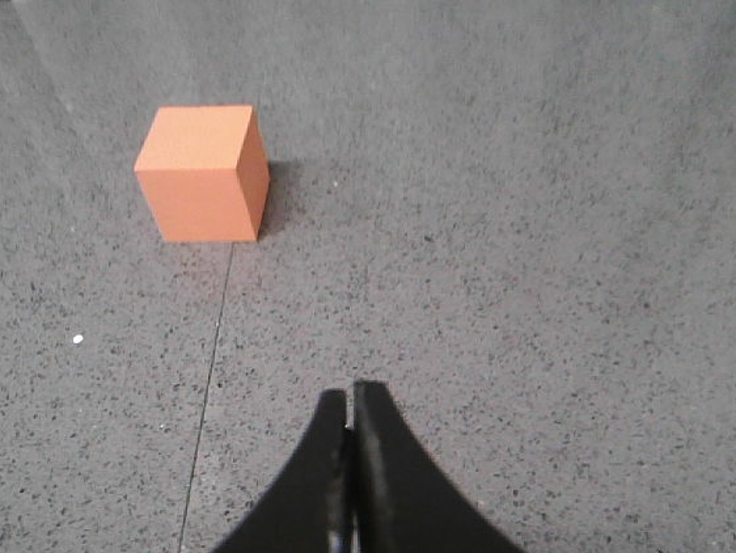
How far is pixel [316, 218] from me, looking through this camera in cm? Just the number. -> 41.9
Which object lies further away from the lens, pixel [244, 148] or pixel [139, 34]? -> pixel [139, 34]
Depth to pixel [718, 134], please. [cm] Just the number. -> 45.3
Work out how far pixel [139, 34] is from pixel [618, 465]. [cm] Just the number. -> 52.7
What depth does the camera see pixel [174, 68] at in cm? Just the number. -> 54.2
From this vantage point, how far off is pixel [290, 209] in cm? Just the number. -> 42.6
Guess how far pixel [618, 465] is from the lens. [cm] Just the number. -> 30.7
I need the actual distance from pixel [718, 134] to pixel [290, 209], not the on-screen one. [cm] Just the number. -> 29.7
